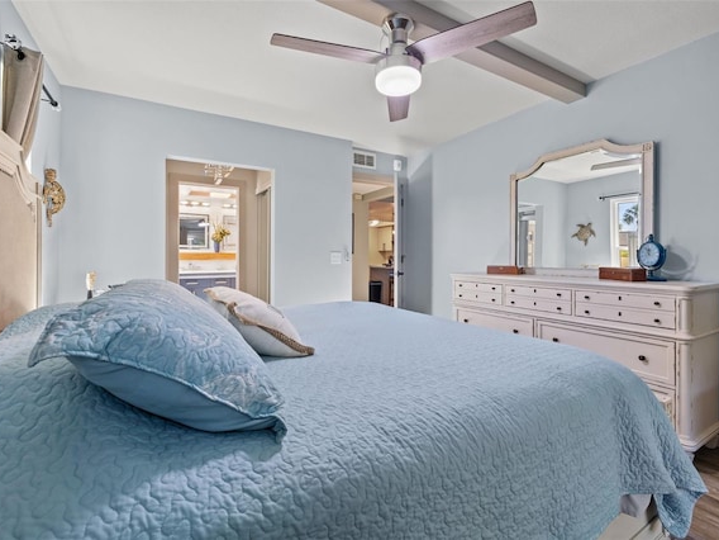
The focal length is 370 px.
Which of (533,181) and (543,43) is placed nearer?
(543,43)

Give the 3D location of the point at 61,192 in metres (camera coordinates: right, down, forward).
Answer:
(-2.13, -0.56, 2.65)

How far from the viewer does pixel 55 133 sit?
2.89 m

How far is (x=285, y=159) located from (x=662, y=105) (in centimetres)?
329

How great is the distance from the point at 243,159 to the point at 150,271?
56.3 inches

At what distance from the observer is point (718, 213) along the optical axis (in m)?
2.24

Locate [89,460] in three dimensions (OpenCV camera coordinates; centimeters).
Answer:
(-41, 29, 56)

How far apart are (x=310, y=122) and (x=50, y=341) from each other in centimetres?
358

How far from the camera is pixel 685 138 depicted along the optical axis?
238 centimetres

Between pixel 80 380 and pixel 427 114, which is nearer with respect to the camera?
pixel 80 380

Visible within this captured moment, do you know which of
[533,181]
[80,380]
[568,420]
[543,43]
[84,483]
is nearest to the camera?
[84,483]

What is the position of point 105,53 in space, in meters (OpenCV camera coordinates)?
(-1.76, -1.50, 2.58)

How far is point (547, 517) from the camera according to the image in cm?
88

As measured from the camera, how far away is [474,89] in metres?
3.00

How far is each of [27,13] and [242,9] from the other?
4.16ft

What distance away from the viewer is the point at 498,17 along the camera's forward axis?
63.7 inches

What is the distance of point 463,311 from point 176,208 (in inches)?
150

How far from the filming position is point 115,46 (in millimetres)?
2486

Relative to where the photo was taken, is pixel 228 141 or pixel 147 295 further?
pixel 228 141

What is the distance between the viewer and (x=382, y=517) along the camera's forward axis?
2.12 ft

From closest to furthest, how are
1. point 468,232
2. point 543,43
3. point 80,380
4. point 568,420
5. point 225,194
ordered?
point 80,380 < point 568,420 < point 543,43 < point 468,232 < point 225,194

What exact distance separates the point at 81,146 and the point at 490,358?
366 cm

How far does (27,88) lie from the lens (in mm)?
1835
